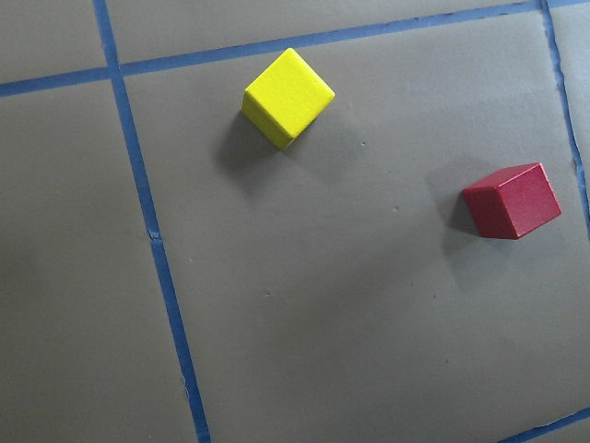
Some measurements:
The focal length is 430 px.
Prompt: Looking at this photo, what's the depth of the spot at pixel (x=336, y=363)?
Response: 14.5 inches

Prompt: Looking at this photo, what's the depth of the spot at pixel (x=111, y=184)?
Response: 13.3 inches

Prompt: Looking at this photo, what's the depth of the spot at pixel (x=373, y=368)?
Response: 14.7 inches

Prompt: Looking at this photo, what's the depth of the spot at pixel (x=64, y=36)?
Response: 13.1 inches

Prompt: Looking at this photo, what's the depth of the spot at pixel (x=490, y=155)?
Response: 15.6 inches

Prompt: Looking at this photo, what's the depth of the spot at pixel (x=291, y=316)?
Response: 14.2 inches

